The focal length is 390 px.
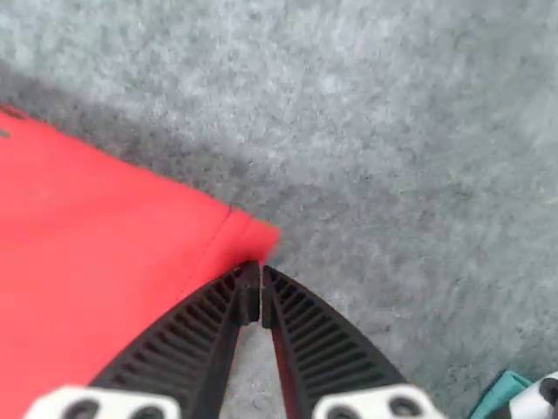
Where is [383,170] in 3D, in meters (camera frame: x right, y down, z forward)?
(0.035, -0.014, 0.145)

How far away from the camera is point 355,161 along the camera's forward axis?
14.3cm

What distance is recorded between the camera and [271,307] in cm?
11.6

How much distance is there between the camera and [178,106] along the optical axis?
132 millimetres

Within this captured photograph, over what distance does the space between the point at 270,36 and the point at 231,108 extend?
0.027 metres

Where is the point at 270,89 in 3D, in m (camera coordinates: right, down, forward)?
(-0.006, -0.041, 0.135)

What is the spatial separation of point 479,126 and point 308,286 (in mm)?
87

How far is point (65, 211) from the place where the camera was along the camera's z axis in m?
0.124

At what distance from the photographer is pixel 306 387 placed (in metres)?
0.081

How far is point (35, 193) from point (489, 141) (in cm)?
15.7

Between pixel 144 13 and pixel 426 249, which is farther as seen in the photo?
pixel 426 249

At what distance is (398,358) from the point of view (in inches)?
6.32

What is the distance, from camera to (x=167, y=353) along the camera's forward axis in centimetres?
8.8

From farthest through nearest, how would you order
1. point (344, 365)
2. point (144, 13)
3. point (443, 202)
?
1. point (443, 202)
2. point (144, 13)
3. point (344, 365)

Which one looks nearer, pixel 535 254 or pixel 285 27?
pixel 285 27

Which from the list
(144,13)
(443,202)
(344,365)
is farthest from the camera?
(443,202)

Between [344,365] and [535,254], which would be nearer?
[344,365]

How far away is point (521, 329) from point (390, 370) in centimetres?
11.2

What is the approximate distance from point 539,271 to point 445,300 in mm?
41

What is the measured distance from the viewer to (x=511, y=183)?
5.97 inches

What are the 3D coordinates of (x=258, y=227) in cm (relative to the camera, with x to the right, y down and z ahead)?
(-1.0, 0.6, 13.9)

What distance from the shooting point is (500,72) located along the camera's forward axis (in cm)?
14.3

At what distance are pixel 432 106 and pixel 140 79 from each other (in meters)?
0.101
